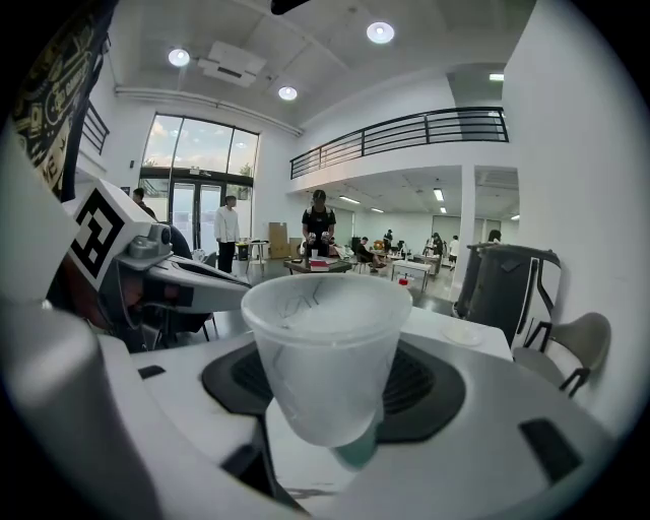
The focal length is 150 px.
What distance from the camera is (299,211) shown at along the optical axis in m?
5.84

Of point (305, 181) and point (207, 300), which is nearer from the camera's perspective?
point (207, 300)

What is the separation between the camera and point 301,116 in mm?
4321

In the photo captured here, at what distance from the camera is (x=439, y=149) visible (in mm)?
2047

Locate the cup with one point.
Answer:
(323, 349)

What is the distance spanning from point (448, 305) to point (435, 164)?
2498 mm

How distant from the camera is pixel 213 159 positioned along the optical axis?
3.56 metres

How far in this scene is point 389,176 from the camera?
3184 mm

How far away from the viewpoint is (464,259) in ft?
6.65

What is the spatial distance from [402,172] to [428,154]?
0.62m

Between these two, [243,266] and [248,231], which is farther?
[248,231]

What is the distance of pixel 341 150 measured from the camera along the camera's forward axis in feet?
12.05

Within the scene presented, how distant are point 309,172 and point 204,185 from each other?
130.57 inches

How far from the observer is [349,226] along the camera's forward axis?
6.64 metres

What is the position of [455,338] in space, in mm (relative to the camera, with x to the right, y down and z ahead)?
(395, 260, 370)

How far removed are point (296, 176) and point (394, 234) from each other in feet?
14.37

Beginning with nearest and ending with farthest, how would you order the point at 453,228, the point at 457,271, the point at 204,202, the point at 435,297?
the point at 457,271
the point at 435,297
the point at 204,202
the point at 453,228

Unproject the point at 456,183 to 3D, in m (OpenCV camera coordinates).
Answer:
(3.064, -1.786, 2.890)
